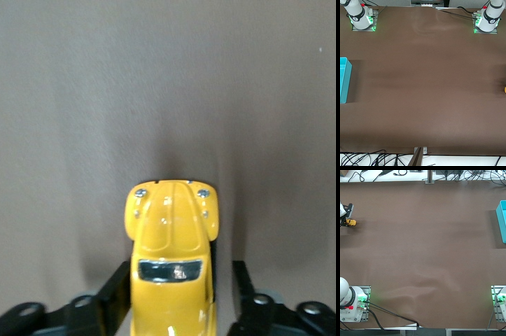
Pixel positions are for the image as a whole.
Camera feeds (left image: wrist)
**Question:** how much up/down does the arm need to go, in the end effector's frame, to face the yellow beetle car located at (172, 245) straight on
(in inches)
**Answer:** 1.3 inches up.

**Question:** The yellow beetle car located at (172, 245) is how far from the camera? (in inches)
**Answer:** 4.7 inches.

